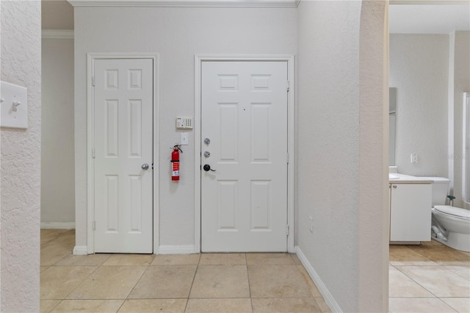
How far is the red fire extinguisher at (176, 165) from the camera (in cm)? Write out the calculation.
Edges: (177, 144), (174, 181)
Physical size ≈ 38.3 cm
Size in the image = √((177 − 174)² + (181 − 144)²) = 37 px
Focal length ≈ 240 px
Distance = focal length × physical size ÷ size in the image = 240 × 38.3 ÷ 37 = 248.4 cm
